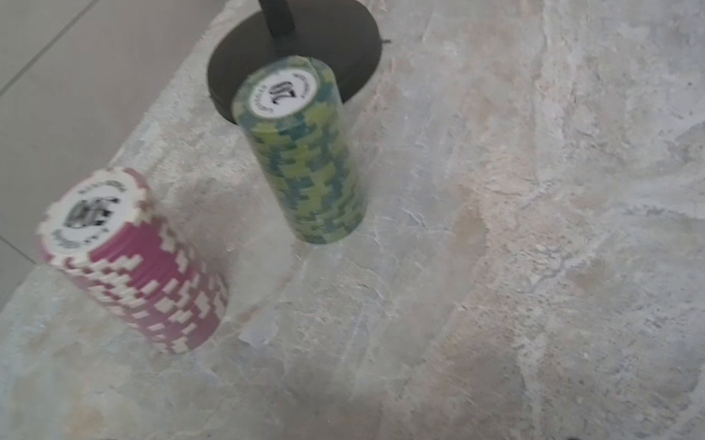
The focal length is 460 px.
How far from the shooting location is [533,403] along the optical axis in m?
0.154

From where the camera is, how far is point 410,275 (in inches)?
7.49

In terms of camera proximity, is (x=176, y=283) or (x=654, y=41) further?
(x=654, y=41)

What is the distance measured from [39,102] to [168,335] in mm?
209

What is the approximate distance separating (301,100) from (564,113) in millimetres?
137

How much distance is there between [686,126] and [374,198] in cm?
14.1

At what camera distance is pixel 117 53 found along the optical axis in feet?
1.107

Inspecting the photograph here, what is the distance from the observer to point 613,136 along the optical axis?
210 millimetres

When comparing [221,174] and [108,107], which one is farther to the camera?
[108,107]

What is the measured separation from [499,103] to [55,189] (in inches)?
11.17

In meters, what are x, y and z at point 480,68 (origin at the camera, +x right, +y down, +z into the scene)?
(0.072, -0.080, 0.256)

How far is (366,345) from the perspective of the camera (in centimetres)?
17.8

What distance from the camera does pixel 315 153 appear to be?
16.8 cm

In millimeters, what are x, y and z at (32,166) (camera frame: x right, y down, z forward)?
(-208, -33, 286)

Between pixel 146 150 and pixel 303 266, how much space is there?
0.480 feet

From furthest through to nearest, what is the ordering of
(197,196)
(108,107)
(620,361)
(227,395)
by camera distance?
(108,107) > (197,196) > (227,395) > (620,361)

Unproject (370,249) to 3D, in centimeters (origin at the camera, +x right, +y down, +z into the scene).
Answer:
(0.7, 1.2, 20.2)

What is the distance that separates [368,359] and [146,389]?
0.303ft

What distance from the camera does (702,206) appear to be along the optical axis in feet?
0.596

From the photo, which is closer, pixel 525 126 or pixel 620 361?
pixel 620 361

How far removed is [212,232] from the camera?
0.743ft

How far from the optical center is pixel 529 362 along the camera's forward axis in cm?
16.1

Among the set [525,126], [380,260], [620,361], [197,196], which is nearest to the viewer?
[620,361]
